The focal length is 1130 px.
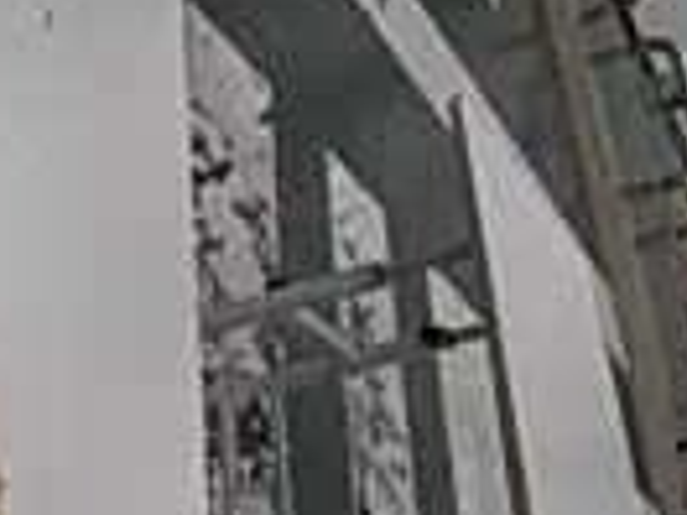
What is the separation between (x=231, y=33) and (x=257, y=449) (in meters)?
1.085

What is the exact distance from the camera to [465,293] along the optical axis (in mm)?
4171

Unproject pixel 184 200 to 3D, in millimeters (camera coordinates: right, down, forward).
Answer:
(-94, -34, 659)

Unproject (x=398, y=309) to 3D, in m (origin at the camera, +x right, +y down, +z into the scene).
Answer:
(0.144, 0.153, 3.422)

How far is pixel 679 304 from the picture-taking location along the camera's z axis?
8080 mm

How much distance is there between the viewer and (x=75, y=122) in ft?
1.863

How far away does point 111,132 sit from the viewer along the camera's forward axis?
1.976ft

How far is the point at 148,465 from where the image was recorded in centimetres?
54.4

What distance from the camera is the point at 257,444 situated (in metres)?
2.310

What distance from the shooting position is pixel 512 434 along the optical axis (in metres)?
1.225

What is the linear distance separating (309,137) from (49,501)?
2708 millimetres

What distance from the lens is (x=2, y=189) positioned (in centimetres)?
49.4

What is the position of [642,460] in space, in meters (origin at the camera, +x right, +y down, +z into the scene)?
(1.542, 1.079, 6.392)

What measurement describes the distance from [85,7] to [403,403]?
8.795 feet

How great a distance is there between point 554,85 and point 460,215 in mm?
3531

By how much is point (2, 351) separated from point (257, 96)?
8.043 ft

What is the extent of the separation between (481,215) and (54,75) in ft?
2.772

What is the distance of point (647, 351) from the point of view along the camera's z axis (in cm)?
693.7
